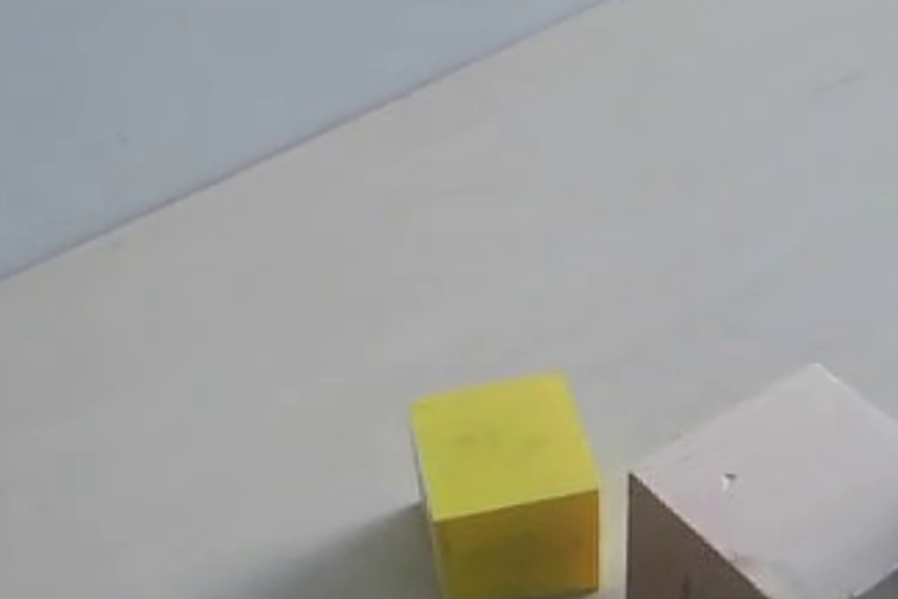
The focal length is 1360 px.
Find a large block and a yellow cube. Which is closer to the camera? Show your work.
Large block: at (780, 519), depth: about 42.7 cm
Yellow cube: at (508, 472), depth: about 48.2 cm
Depths: 42.7 < 48.2
Closer: large block
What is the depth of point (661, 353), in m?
0.589
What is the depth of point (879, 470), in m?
0.433
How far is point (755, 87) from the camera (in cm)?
69.5
